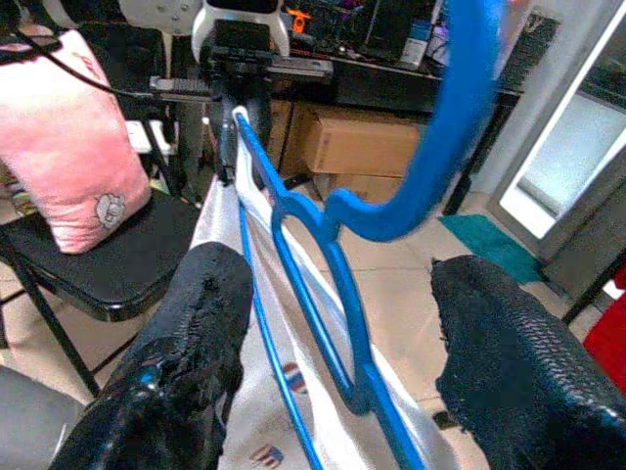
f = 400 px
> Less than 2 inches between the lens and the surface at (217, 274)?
nope
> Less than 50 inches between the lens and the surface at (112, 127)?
yep
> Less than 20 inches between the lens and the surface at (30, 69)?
nope
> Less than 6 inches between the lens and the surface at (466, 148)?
yep
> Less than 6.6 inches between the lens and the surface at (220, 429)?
yep
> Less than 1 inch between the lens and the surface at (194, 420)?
nope
